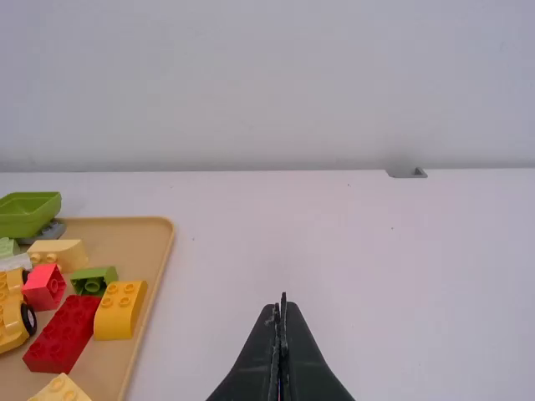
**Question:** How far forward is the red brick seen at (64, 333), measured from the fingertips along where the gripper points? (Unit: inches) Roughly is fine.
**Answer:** I'd say 5 in.

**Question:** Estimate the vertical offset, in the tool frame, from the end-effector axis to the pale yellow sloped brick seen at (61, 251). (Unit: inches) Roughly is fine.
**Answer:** Move the gripper 5 in down.

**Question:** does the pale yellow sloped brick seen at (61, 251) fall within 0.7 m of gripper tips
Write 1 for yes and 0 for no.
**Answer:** 1

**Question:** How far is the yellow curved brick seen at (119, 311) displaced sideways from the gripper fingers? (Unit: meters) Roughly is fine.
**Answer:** It comes to 0.14 m left.

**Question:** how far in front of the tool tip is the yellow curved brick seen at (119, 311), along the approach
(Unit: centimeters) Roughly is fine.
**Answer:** Close to 15 cm.

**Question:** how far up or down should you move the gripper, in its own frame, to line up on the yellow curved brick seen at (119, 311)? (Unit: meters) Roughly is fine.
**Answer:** It's 0.14 m down in the gripper's frame.

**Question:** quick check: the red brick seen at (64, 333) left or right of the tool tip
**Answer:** For the red brick seen at (64, 333), it's left.

